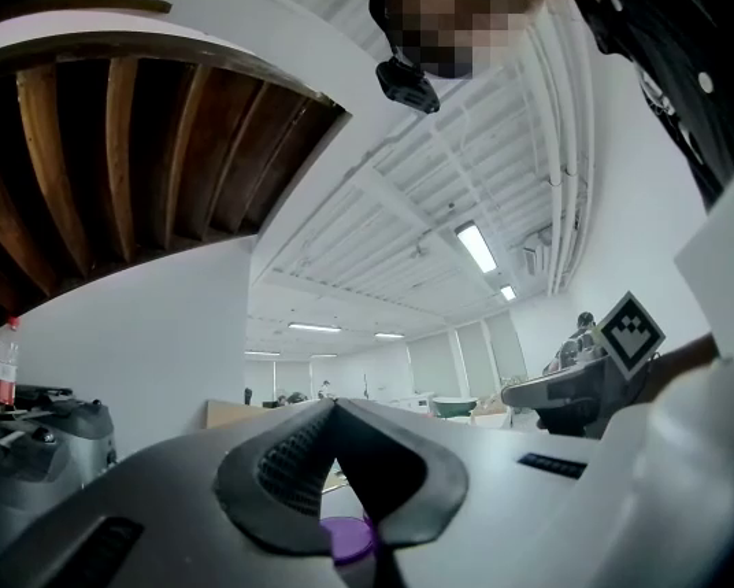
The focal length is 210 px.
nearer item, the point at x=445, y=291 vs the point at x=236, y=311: point at x=236, y=311
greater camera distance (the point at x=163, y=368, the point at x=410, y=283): point at x=410, y=283
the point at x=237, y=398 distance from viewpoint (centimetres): 116
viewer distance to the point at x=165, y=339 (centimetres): 89
